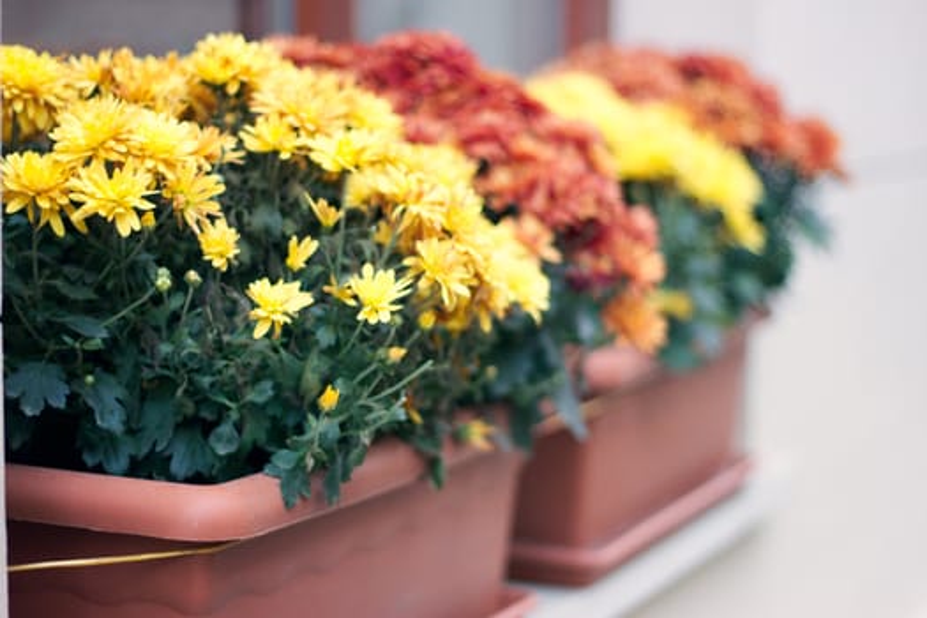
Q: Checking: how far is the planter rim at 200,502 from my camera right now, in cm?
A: about 130.6 cm
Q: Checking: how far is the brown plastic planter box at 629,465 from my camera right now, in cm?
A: about 180.1 cm
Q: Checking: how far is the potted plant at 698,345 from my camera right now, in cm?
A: about 184.6 cm
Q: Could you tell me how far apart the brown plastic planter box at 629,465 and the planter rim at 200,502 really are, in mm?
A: about 564 mm
